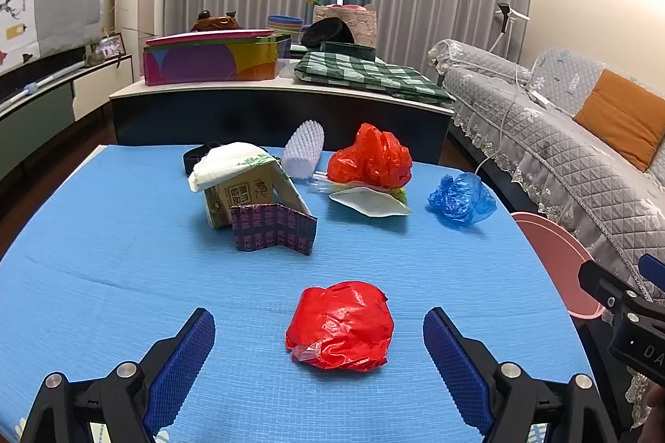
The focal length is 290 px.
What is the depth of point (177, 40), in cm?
34.7
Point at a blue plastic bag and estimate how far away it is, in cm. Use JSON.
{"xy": [461, 199], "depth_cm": 32.5}
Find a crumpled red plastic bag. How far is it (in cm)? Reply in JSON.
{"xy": [340, 325], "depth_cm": 18.9}
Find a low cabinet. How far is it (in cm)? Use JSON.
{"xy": [272, 104], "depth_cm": 39.7}
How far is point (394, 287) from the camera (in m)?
0.253
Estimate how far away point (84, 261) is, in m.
0.227
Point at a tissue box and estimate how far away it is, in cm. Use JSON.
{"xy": [244, 188], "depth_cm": 28.3}
